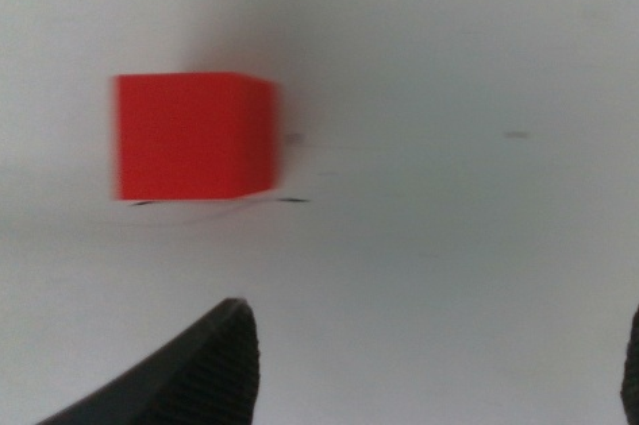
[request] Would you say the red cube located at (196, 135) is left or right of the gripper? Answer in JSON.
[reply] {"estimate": "left"}
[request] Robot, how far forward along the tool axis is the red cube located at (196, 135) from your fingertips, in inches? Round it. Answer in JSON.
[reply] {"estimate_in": 5}
